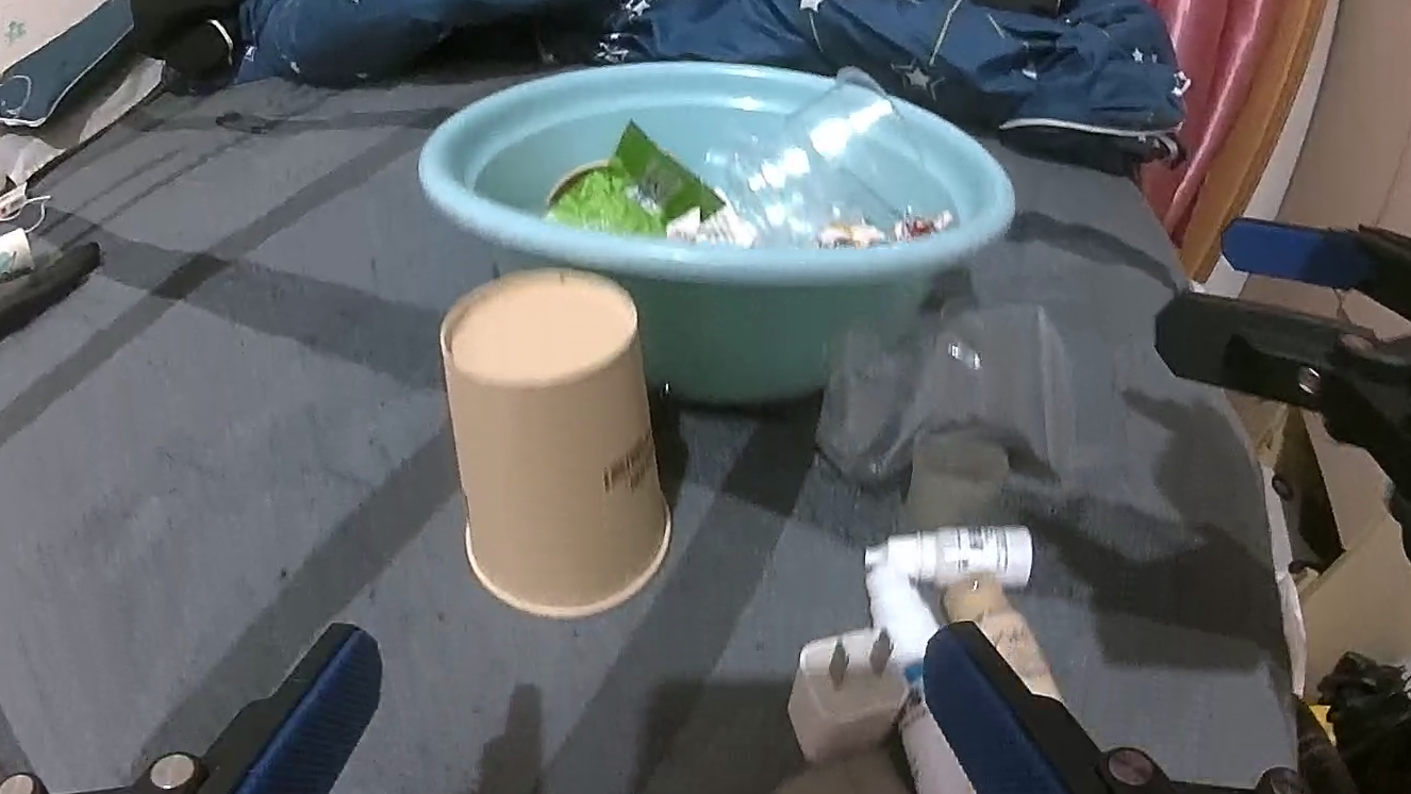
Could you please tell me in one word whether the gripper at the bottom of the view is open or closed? Open
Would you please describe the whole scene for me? A grey-covered surface holds a round tub with clear plastic and green items inside, with an upside-down paper cup standing in front of it. To the right are a clear plastic container and a cluster of small items, including white bottles and a plug with two flat prongs. Dark blue fabric with white stars lies at the back, and there is pink fabric at the upper right.
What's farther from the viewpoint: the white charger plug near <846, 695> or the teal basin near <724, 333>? teal basin
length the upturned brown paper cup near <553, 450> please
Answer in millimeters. 108
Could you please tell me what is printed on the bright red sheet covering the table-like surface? The sheet covering the surface is actually dark grey rather than bright red.
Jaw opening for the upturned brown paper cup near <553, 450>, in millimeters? 56
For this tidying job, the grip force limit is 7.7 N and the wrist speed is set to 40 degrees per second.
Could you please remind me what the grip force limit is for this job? The grip force limit for this job is 7.7 N.
